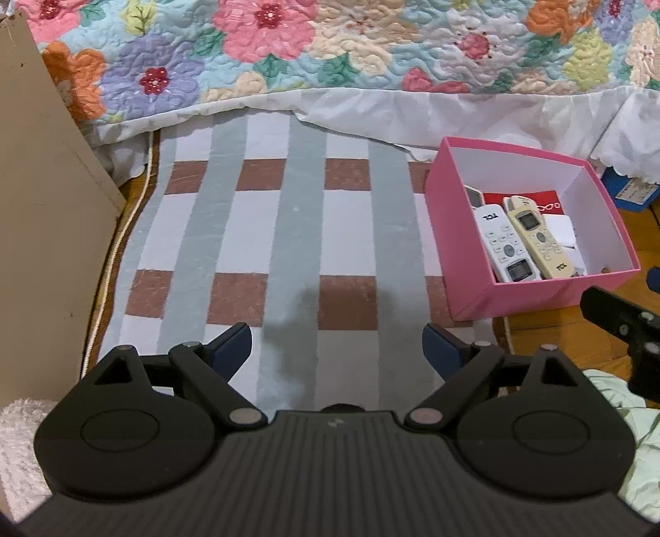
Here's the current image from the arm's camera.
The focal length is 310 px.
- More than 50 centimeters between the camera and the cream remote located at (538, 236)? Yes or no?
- No
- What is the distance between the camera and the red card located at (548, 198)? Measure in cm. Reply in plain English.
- That's 42 centimeters.
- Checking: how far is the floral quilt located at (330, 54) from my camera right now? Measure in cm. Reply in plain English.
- The camera is 39 centimeters from the floral quilt located at (330, 54).
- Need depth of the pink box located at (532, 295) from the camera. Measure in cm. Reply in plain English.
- Close to 29 centimeters.
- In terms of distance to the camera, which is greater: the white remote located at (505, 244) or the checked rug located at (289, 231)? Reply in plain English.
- Looks like the checked rug.
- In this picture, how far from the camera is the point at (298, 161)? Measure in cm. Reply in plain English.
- Roughly 47 centimeters.
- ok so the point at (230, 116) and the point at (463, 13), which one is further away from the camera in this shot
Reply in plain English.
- That's the point at (230, 116).
